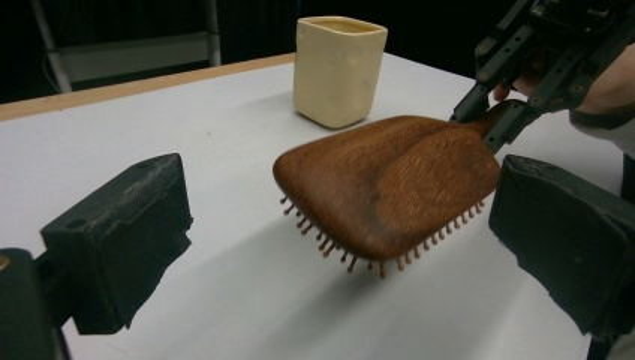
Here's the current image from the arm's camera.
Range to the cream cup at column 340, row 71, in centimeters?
34.1 cm
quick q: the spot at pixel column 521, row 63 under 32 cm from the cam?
yep
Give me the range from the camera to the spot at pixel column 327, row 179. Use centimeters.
15.4 cm
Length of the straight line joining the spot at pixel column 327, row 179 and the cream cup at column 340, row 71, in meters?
0.220 m
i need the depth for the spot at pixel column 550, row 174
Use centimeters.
7.4 cm
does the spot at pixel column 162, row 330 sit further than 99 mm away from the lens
yep
